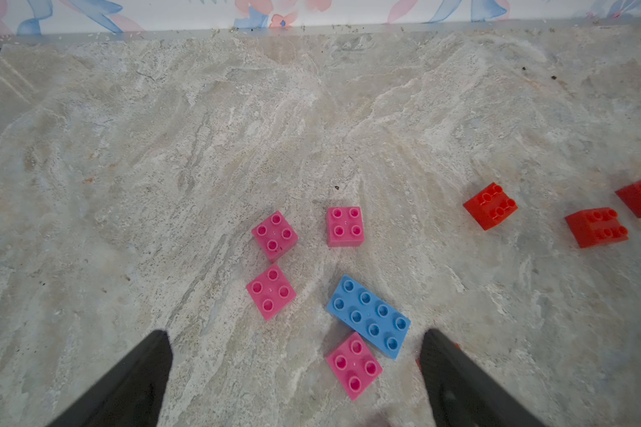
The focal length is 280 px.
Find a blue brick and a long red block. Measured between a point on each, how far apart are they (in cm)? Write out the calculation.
Blue brick: pixel (360, 308), depth: about 23.7 cm
Long red block: pixel (596, 228), depth: about 27.5 cm
Difference in the image plane: about 24.5 cm
Depth difference = 27.5 - 23.7 = 3.8 cm
Straight-line distance = sqrt(difference in the image plane^2 + depth difference^2) = sqrt(24.5^2 + 3.8^2) = 24.8 cm
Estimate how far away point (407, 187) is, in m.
0.308
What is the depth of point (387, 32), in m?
0.413
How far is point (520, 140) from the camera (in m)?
0.339
